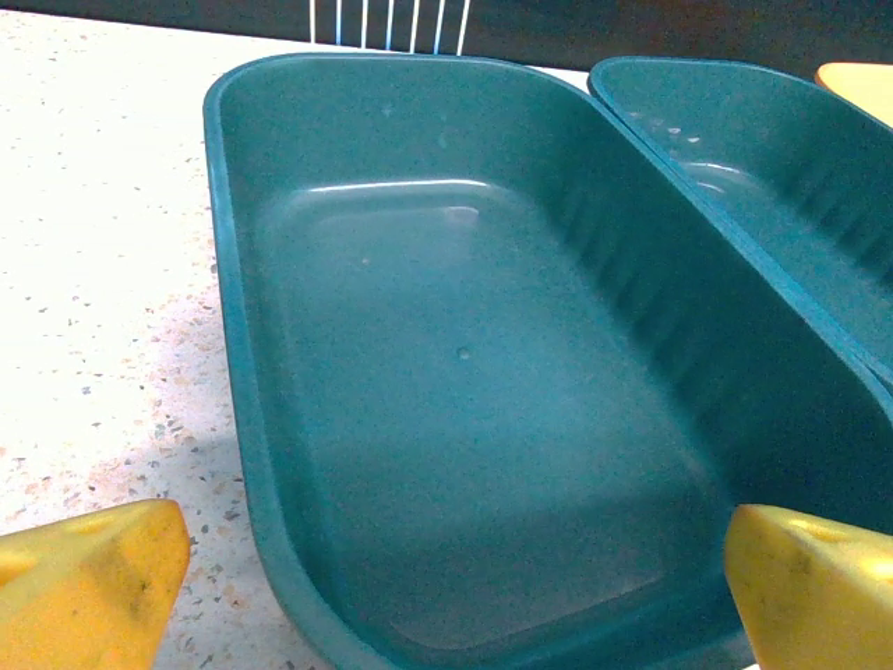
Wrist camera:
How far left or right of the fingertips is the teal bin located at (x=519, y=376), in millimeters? 25mm right.
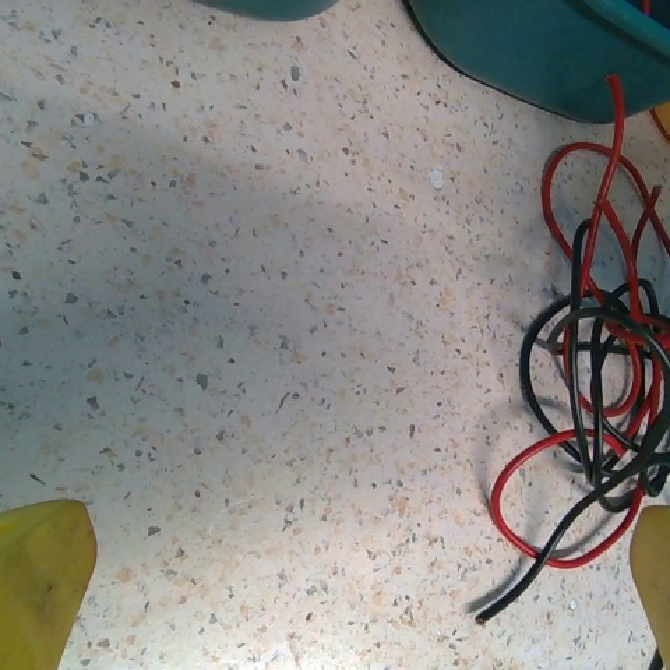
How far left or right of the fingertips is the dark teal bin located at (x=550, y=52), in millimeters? 66mm right.
